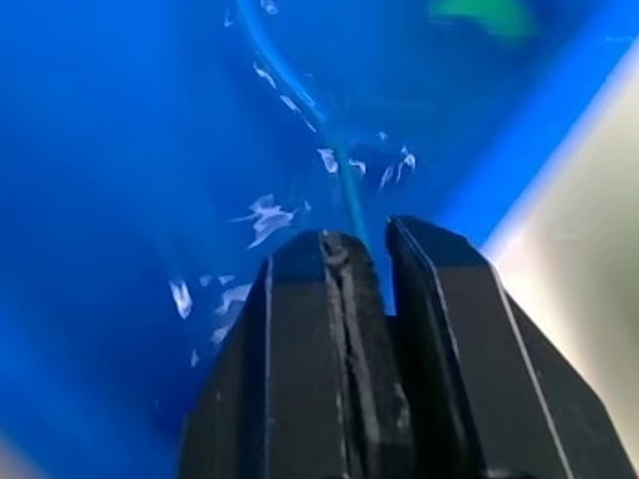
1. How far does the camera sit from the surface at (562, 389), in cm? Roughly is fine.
6 cm
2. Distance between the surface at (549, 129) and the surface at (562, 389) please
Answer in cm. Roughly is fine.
8 cm
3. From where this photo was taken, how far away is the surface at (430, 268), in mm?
73 mm
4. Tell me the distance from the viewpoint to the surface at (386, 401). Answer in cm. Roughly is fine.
6 cm
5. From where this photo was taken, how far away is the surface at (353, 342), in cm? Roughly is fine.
7 cm
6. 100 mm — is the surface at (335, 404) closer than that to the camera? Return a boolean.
True
